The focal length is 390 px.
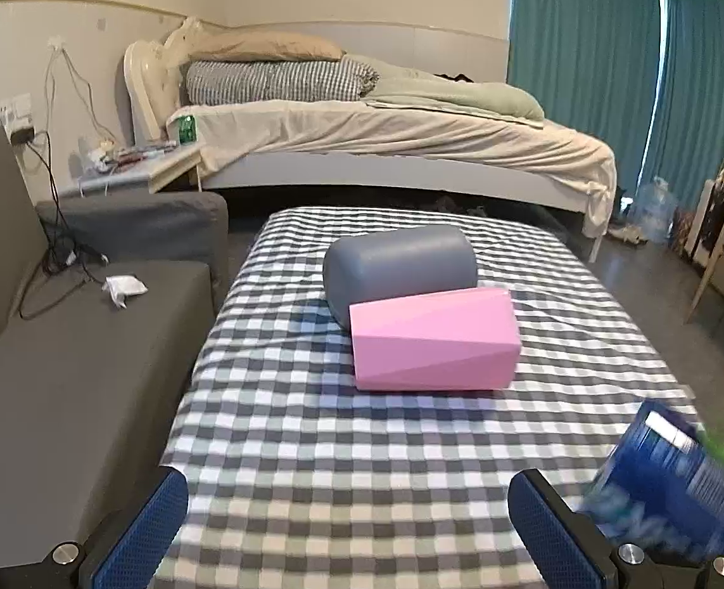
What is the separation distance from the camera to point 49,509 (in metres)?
0.303

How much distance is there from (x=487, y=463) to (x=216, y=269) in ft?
2.635

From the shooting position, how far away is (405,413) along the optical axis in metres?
0.226

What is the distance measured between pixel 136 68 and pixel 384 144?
3.559 ft

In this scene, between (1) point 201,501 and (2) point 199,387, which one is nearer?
(1) point 201,501

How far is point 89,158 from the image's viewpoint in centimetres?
98.8

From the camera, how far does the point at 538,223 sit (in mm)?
1929

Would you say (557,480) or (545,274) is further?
(545,274)

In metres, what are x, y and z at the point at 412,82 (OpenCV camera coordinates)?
(0.278, -1.169, 1.895)

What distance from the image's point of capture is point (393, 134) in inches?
58.48

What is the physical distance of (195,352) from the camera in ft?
2.413

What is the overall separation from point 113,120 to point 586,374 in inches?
68.17

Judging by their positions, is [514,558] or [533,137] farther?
[533,137]

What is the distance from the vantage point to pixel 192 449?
7.49 inches

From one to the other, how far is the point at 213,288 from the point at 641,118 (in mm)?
3902

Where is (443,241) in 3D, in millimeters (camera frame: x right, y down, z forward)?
(60, -40, 283)

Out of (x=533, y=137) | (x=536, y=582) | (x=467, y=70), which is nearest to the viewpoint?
(x=536, y=582)

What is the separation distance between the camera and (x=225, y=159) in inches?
57.98

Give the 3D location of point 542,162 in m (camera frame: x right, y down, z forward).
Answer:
(0.768, -0.592, 1.490)

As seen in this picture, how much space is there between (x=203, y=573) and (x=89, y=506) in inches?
13.40

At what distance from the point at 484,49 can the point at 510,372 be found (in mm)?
3189

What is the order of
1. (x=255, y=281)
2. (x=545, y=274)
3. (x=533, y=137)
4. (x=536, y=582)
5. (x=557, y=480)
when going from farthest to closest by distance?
(x=533, y=137)
(x=545, y=274)
(x=255, y=281)
(x=557, y=480)
(x=536, y=582)

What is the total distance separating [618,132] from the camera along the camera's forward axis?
280.8 cm
